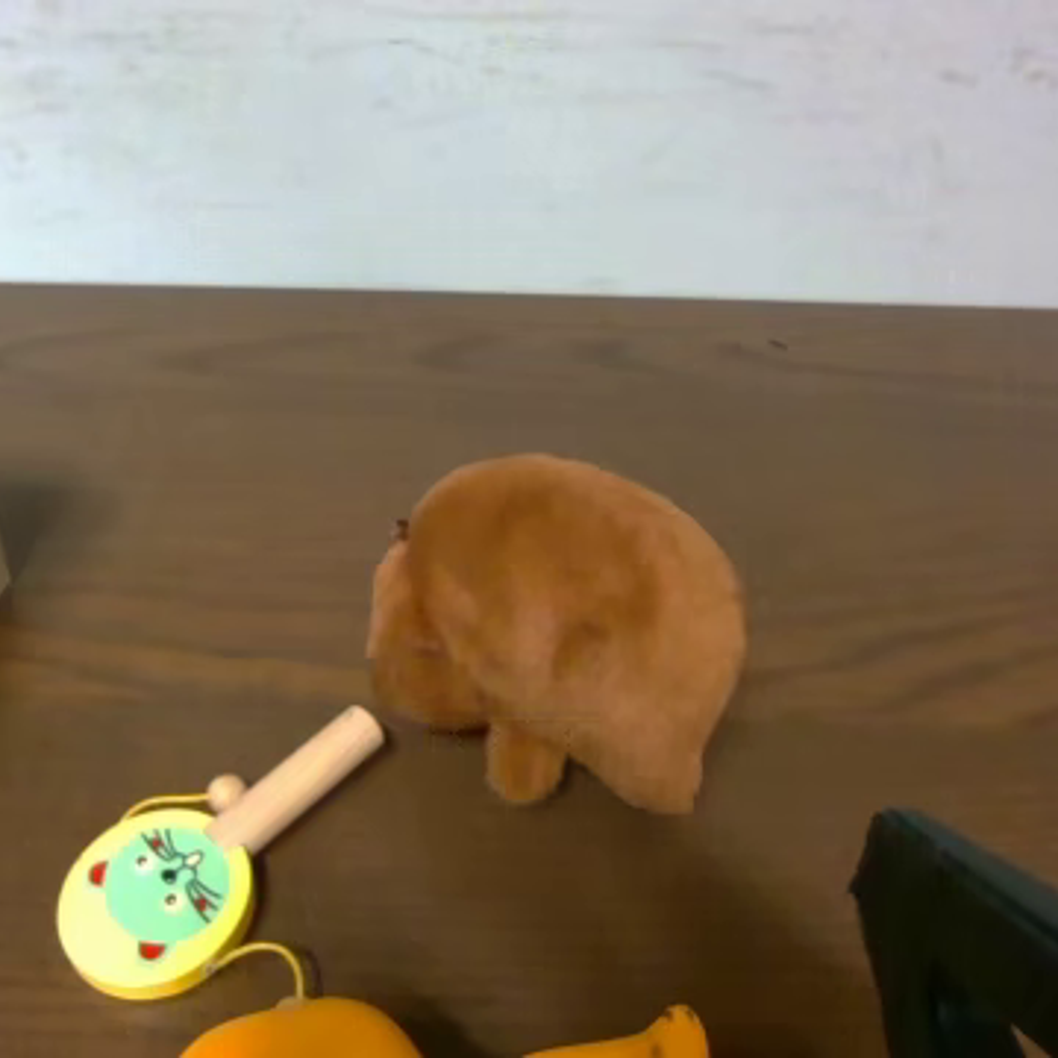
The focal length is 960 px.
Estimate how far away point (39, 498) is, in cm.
40.5
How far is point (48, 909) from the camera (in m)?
0.250
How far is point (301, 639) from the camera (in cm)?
33.5
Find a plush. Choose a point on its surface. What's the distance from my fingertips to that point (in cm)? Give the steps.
Where the fingertips would meet: pixel (400, 875), depth: about 9.5 cm
Plush: pixel (559, 606), depth: about 24.6 cm
Ahead = object depth - fingertip depth = 24.6 - 9.5 = 15.1 cm
Right of the fingertips: about 4.1 cm
Down from the fingertips: about -1.4 cm
Total distance = sqrt(ahead^2 + right^2 + down^2) = sqrt(15.1^2 + 4.1^2 + (-1.4)^2) = 15.7 cm
